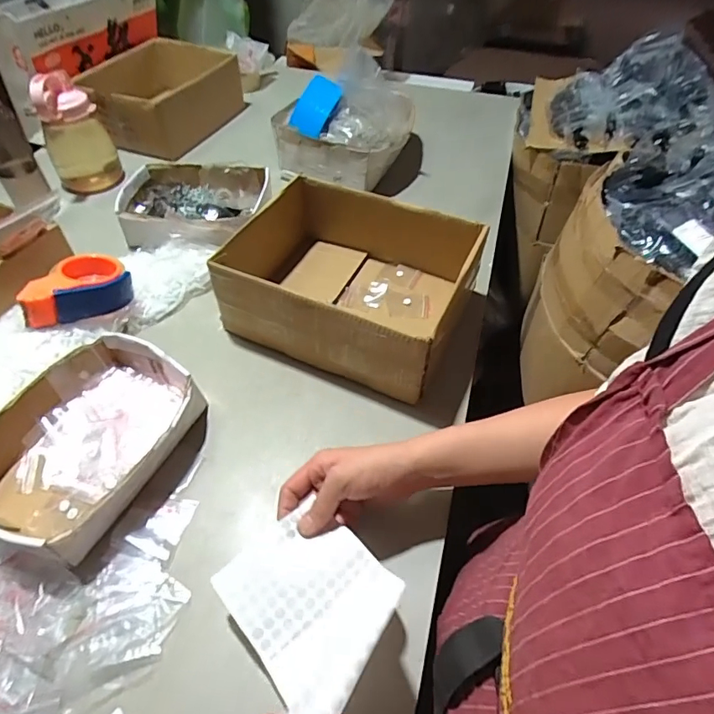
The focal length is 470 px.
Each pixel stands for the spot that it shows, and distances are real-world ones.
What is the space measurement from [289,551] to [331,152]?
715 mm

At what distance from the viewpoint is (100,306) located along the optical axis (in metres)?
0.663

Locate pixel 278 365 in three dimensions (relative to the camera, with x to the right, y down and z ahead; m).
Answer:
(-0.109, 0.011, 0.653)

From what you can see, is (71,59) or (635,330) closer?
(635,330)

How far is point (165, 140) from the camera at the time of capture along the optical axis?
100.9cm

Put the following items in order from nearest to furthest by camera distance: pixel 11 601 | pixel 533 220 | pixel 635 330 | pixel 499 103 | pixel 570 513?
1. pixel 570 513
2. pixel 11 601
3. pixel 635 330
4. pixel 533 220
5. pixel 499 103

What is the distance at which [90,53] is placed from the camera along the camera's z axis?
3.316 feet

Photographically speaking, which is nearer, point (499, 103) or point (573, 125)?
point (573, 125)

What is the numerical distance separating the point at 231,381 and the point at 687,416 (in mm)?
526

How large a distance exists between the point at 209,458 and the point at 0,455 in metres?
0.225

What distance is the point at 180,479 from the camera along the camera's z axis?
1.791 feet

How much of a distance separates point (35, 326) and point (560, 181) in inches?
37.25

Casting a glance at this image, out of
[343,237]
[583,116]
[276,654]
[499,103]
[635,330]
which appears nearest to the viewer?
[276,654]

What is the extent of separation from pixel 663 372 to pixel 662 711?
13.2 cm

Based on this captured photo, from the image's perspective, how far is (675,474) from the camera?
7.48 inches

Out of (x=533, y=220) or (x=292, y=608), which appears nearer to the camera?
(x=292, y=608)

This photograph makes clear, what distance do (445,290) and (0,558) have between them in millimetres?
635

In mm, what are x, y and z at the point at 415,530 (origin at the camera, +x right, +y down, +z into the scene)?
(61, 181, 505)

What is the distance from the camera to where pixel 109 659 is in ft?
1.422

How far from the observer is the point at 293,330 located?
0.617 m

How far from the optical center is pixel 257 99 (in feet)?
4.189

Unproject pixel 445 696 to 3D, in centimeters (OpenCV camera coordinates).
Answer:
(6.9, 26.2, 37.8)

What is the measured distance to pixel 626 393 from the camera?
231mm
